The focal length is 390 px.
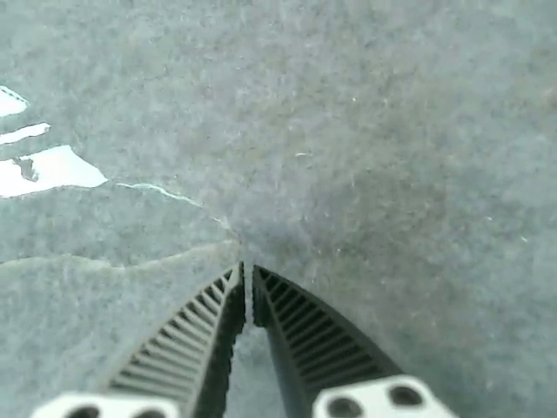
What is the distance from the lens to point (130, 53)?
0.595ft

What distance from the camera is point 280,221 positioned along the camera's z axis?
16.0 cm

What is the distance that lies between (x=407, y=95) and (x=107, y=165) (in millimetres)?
132

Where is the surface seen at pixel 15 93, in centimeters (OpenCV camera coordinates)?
(-11.9, -5.3, 17.9)

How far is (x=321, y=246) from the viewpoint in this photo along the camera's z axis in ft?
0.51

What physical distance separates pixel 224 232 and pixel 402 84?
99 mm

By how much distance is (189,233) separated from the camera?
16.3 cm

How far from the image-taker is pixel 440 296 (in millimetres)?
149

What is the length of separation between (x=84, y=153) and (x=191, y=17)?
0.08 metres

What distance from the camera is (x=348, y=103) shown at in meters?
0.17

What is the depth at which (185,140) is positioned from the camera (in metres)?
0.17

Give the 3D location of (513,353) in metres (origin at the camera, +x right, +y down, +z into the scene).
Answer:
(0.086, 0.052, 0.143)

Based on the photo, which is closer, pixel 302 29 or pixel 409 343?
pixel 409 343

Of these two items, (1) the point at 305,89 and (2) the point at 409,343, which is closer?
(2) the point at 409,343

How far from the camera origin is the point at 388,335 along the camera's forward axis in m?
0.15

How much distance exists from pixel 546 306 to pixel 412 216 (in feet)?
0.19

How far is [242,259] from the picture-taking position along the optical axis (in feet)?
0.52

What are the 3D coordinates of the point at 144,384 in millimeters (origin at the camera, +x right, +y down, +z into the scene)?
(-29, 38, 86)

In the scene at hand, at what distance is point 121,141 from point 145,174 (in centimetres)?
1.9

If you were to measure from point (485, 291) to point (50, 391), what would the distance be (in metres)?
0.17
